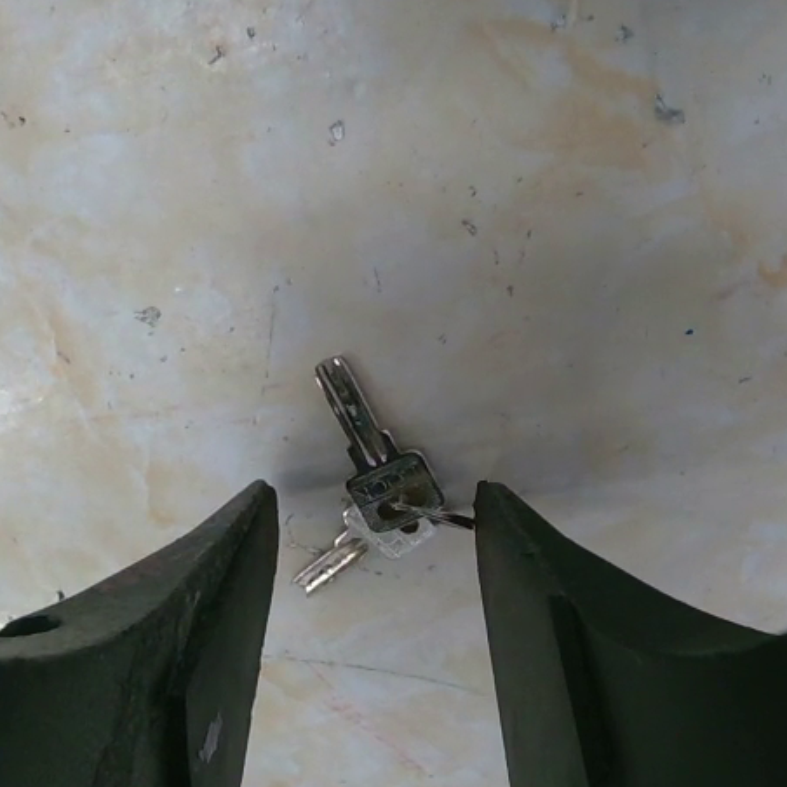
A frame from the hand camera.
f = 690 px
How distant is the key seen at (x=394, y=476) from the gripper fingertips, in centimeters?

0.6 centimeters.

